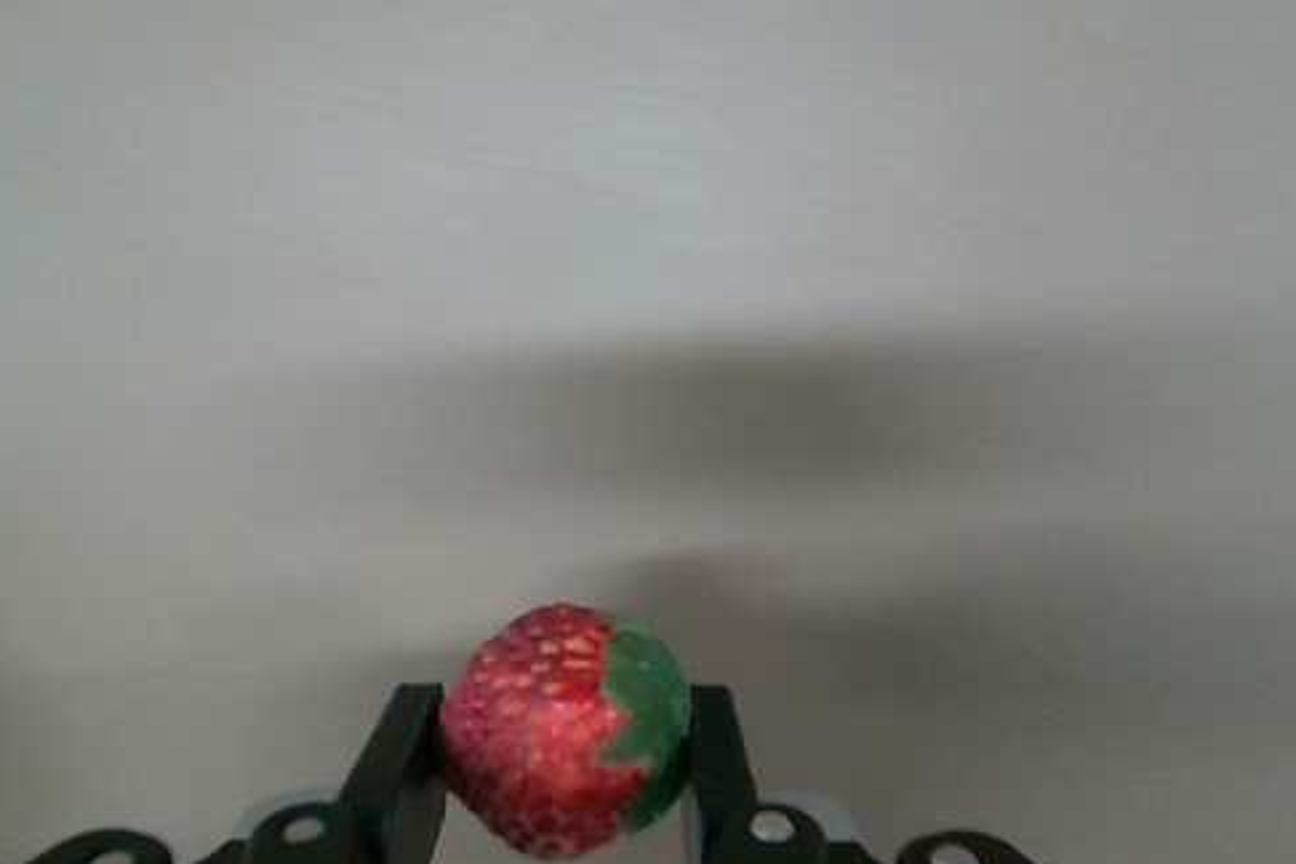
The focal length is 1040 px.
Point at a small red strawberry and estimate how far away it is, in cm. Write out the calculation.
Pixel: (566, 716)
Opposite edges: (482, 820), (661, 641)
Size in the image = √((661 - 482)² + (820 - 641)²) = 253 px
Actual size ≈ 3.3 cm
Depth = focal length × actual size / size in the image = 1040 × 3.3 / 253 = 13.6 cm
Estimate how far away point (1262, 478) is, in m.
0.20
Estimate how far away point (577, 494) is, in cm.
20.6
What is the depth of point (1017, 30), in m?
0.19
